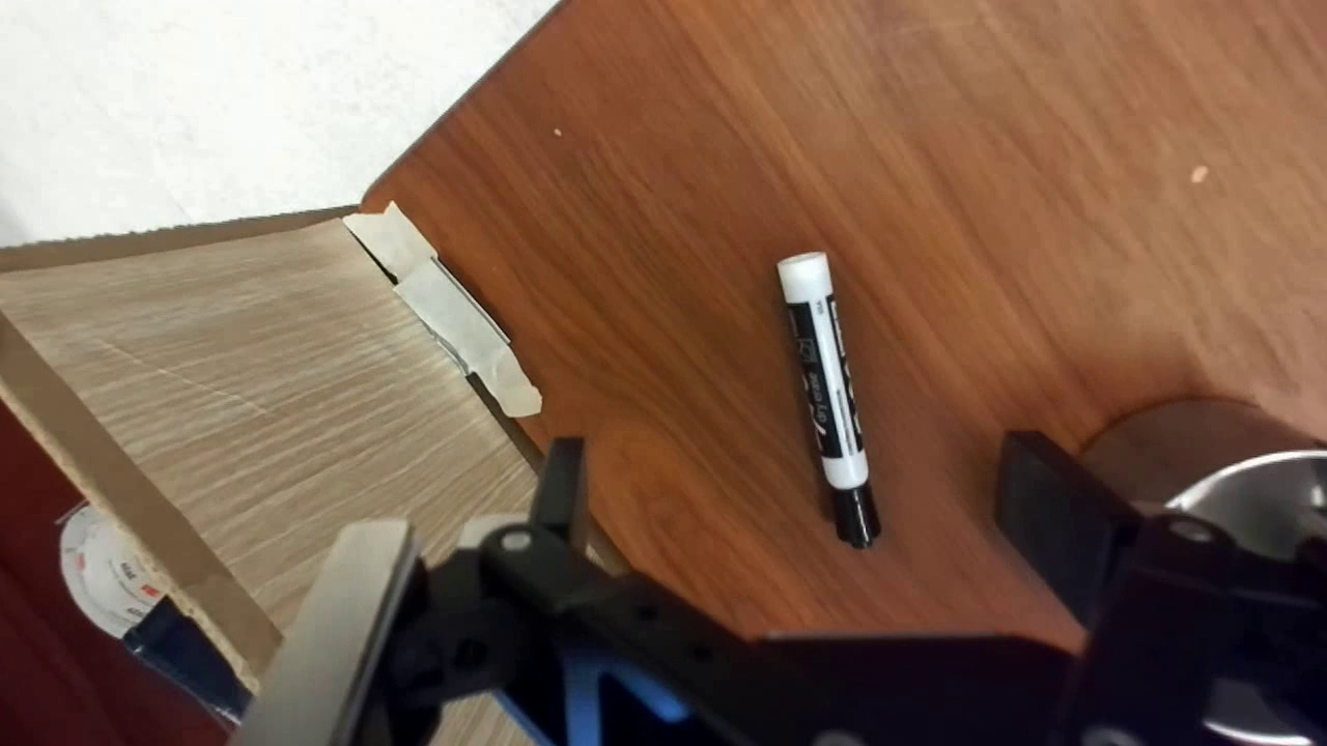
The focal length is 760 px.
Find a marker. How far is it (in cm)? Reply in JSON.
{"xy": [803, 270], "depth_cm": 28.5}
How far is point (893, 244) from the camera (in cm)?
29.2
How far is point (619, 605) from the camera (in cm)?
9.1
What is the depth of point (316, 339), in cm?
29.1
